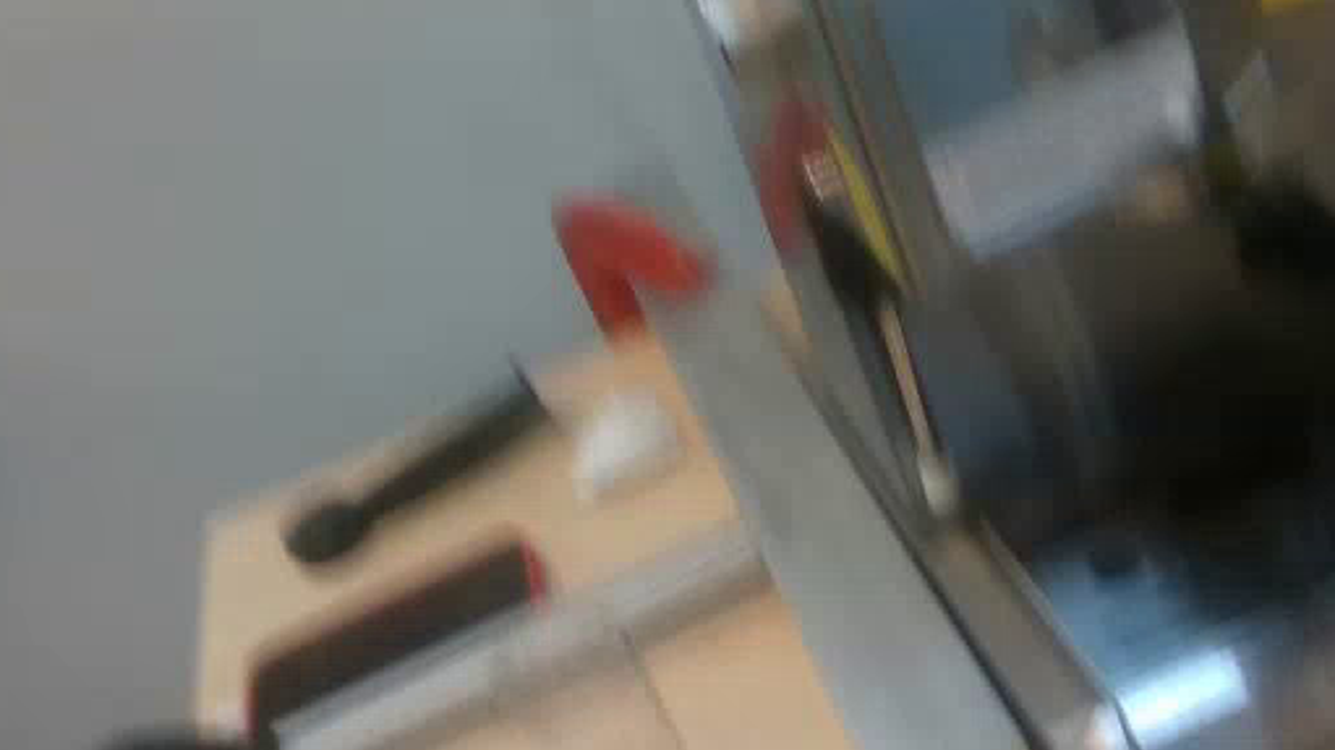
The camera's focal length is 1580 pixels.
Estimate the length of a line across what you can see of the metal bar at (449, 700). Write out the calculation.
True span ≈ 3.2 cm
Opposite edges: (432, 664), (463, 728)
Span in the image = √((463 - 432)² + (728 - 664)²) = 71 px
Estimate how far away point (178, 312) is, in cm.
117.4
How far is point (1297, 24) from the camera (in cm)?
38.7
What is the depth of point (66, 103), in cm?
108.5
